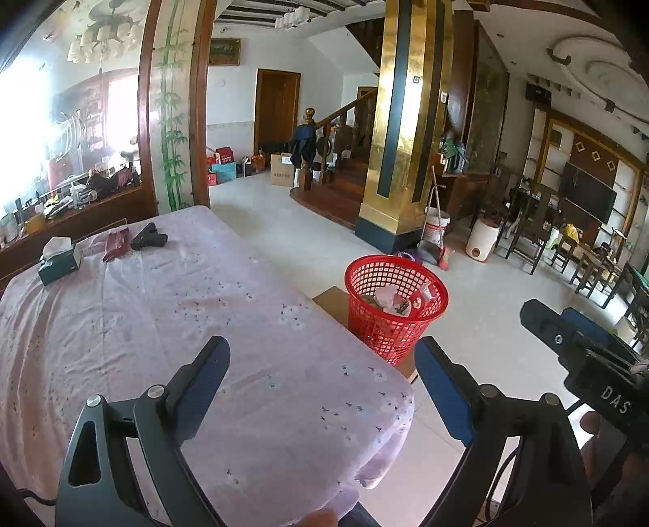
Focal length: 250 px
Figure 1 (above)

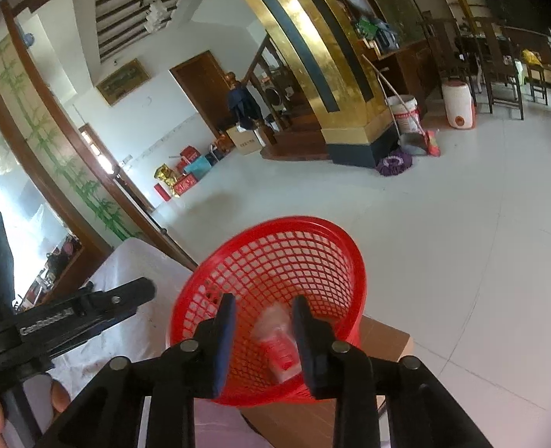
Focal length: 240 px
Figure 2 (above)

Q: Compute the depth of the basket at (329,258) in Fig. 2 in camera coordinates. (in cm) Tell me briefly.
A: Depth: 27 centimetres.
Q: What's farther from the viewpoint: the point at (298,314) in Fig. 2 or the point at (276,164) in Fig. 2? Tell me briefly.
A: The point at (276,164) in Fig. 2 is the farther one.
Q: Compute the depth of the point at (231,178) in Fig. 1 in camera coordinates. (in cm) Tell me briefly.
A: Roughly 388 centimetres.
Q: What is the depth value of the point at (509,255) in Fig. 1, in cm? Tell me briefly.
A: It's roughly 245 centimetres from the lens.
